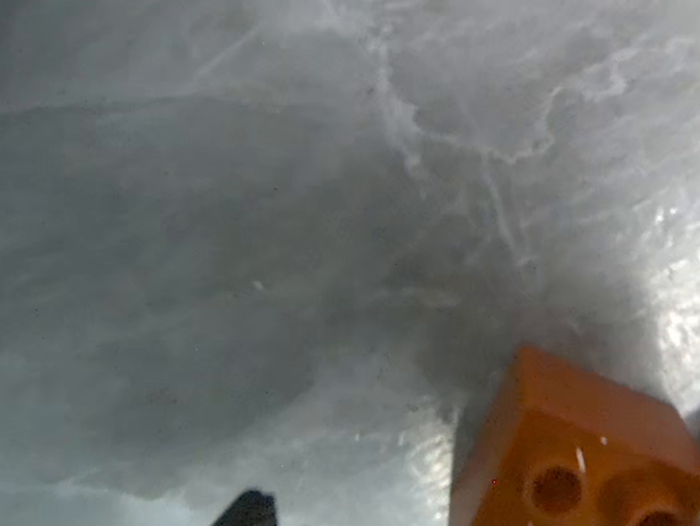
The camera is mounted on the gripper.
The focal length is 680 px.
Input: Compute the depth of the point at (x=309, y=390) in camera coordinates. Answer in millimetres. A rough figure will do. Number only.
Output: 126
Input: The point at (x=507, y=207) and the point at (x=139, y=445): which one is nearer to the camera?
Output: point at (x=507, y=207)
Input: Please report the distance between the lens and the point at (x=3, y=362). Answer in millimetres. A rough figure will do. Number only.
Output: 135
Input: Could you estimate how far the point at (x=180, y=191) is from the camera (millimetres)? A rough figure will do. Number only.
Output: 119
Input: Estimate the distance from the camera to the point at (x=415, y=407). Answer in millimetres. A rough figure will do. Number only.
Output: 123
